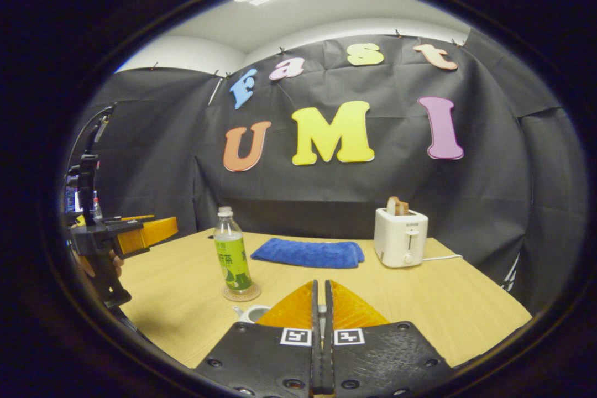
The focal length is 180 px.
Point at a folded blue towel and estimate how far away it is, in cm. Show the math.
Pixel: (306, 253)
Edges: (255, 250), (364, 256)
Span in pixels = √((364 − 255)² + (256 − 250)²) = 109 px
Physical span ≈ 37.3 cm
Depth = focal length × physical span / span in pixels = 180 × 37.3 / 109 = 61.6 cm
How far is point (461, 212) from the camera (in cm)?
56.0
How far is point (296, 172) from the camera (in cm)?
79.4
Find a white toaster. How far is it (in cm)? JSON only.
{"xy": [401, 237], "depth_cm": 44.7}
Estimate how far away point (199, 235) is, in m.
0.87
